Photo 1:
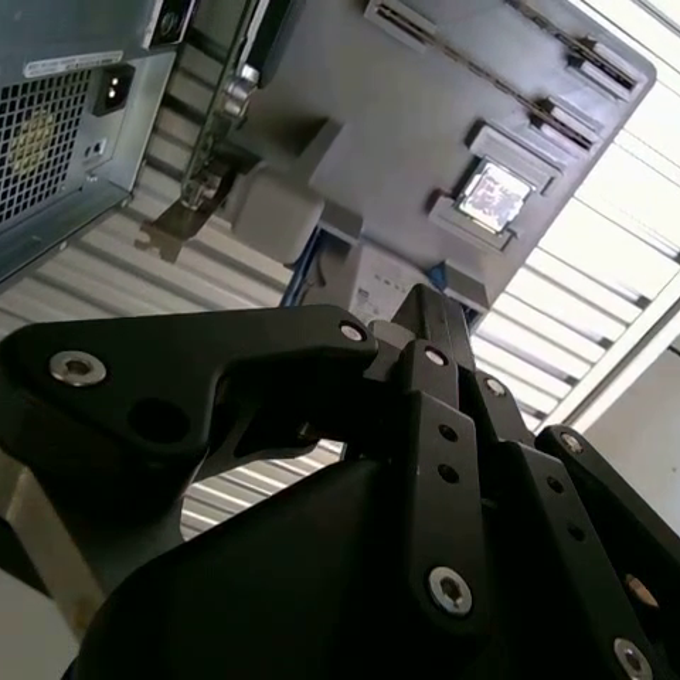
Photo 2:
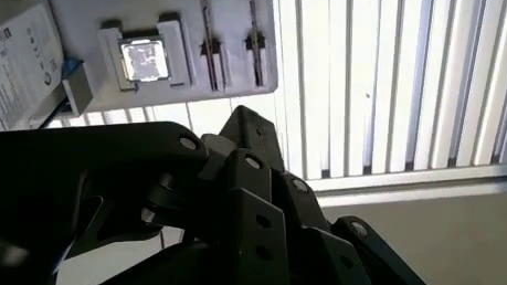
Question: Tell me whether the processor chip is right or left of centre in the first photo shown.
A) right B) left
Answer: A

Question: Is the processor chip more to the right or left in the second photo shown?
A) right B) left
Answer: B

